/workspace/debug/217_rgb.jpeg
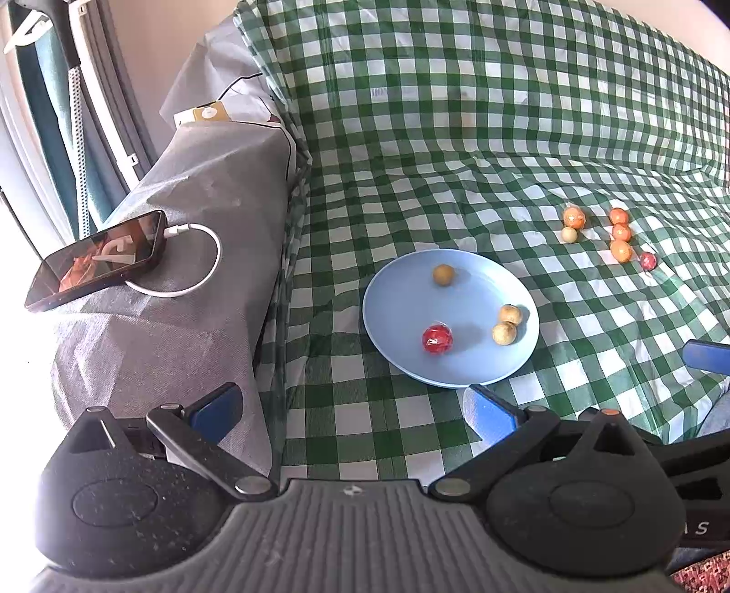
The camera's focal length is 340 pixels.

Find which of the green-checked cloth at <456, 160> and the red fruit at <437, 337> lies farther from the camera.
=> the green-checked cloth
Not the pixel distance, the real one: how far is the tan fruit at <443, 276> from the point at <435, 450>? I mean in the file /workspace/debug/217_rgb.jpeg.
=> approx. 20.9 centimetres
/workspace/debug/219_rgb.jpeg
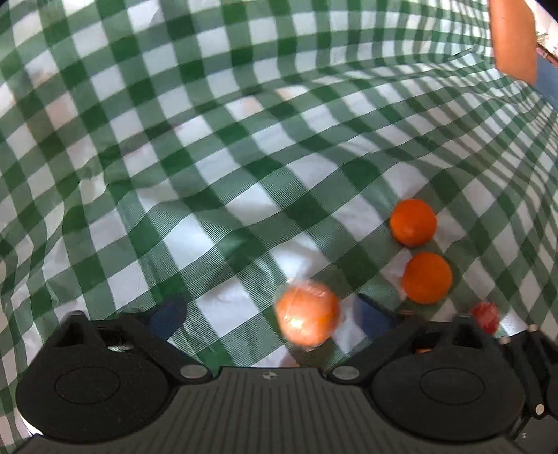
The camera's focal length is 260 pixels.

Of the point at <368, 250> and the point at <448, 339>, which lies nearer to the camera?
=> the point at <448, 339>
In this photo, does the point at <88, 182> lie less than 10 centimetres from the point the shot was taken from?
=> no
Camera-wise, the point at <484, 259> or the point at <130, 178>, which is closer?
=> the point at <484, 259>
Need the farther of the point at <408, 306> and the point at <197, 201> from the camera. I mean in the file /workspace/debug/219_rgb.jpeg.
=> the point at <197, 201>
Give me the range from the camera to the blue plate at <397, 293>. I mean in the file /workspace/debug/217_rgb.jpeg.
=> approx. 39.7 centimetres
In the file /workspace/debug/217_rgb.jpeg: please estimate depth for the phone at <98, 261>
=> approx. 22.9 centimetres
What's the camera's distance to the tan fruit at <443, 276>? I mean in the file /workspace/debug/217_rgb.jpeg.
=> approx. 40.4 centimetres
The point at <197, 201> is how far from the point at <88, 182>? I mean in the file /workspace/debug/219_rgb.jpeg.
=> approx. 13.0 centimetres
